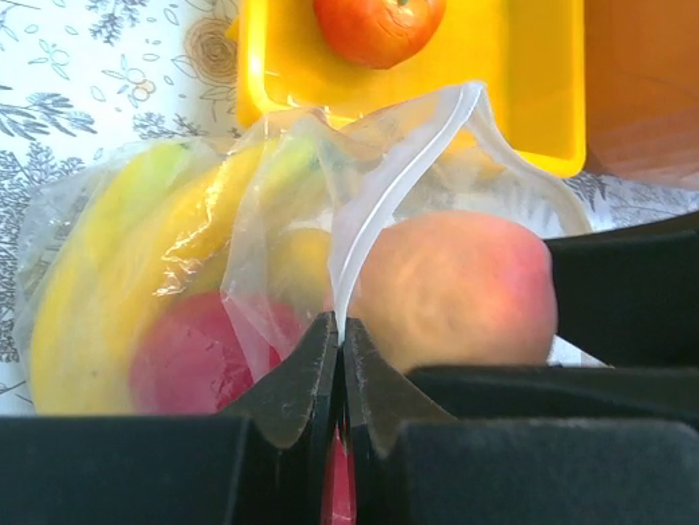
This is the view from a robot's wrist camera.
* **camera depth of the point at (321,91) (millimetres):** 337
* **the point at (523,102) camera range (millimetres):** 402
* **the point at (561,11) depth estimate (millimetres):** 376
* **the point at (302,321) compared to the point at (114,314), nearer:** point at (302,321)
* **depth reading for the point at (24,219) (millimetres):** 257
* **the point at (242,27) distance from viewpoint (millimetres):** 256
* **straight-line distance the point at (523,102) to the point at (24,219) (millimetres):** 343
